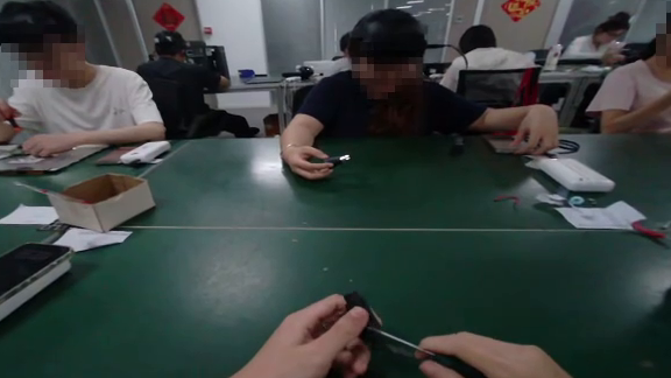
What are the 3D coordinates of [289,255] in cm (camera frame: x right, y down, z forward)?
(-6.4, 12.2, 48.9)

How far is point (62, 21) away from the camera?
0.998 metres

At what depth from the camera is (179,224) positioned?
0.585 metres

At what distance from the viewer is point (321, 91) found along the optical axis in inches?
42.80

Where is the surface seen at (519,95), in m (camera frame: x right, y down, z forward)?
(1.077, -0.733, 2.338)

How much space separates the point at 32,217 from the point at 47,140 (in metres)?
0.456

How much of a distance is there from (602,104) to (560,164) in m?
0.870

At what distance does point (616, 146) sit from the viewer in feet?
4.375

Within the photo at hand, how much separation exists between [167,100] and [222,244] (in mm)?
2087

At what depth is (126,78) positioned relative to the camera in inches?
44.82

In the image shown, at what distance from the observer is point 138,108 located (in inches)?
45.27

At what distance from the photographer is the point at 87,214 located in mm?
516

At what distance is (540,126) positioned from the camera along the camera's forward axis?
2.933 ft

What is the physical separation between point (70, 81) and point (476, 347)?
1335 mm

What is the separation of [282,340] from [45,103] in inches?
55.23

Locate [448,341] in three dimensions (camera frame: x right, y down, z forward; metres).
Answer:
(0.083, 0.150, 0.269)

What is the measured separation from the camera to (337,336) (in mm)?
262

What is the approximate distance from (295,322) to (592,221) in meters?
0.537
